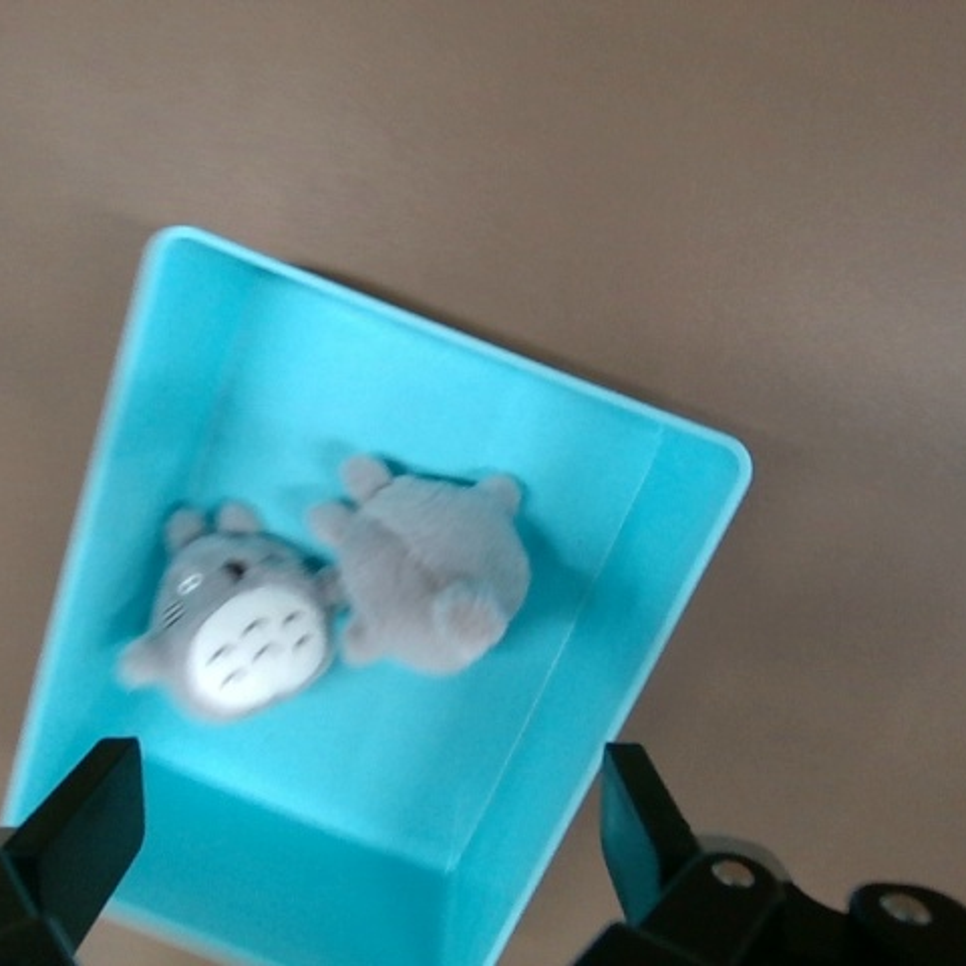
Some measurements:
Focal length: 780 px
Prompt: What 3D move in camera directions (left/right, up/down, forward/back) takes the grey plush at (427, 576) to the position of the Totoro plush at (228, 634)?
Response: left 94 millimeters; down 29 millimeters; forward 17 millimeters

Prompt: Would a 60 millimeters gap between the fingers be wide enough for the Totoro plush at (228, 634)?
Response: no

